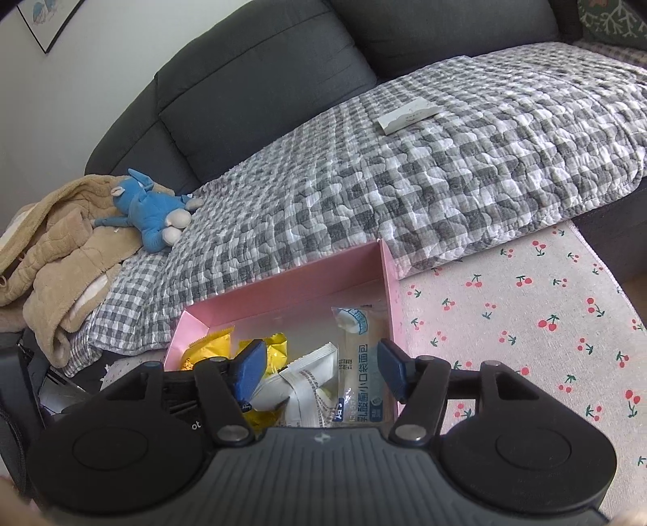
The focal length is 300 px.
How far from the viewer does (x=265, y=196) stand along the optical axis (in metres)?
0.43

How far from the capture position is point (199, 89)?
0.66 m

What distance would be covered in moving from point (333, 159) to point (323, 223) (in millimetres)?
110

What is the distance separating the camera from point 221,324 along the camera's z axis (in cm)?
35.1

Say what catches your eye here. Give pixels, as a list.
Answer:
- tan fleece blanket [61,251]

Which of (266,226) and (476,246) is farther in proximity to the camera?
(266,226)

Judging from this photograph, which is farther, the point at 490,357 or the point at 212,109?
the point at 212,109

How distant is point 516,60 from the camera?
378 mm

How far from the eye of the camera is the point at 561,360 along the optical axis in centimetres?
14.7

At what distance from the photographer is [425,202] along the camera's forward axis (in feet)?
0.83

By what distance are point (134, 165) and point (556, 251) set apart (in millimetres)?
1066

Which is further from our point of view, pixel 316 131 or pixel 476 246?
pixel 316 131

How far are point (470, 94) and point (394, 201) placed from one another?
8.65 inches

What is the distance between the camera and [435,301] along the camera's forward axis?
23.9 cm

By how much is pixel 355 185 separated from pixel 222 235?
21.1 centimetres

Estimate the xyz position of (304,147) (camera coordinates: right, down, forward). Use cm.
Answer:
(-2.9, -22.9, 50.7)

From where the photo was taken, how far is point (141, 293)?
54.6cm

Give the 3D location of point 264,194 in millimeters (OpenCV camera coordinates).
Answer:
(-86, -123, 443)
